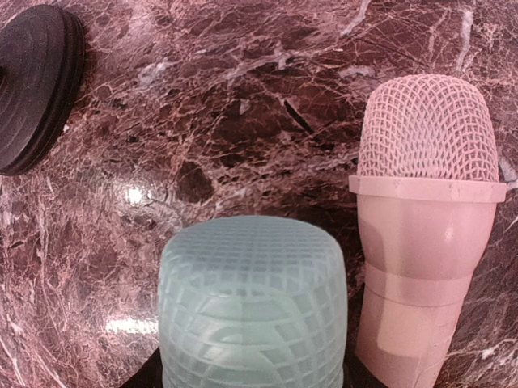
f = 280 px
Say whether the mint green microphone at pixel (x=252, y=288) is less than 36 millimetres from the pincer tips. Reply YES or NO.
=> NO
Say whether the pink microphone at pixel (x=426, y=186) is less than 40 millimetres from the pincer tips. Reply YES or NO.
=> NO
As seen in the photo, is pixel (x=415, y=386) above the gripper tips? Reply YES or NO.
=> NO
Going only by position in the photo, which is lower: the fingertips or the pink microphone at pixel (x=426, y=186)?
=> the fingertips
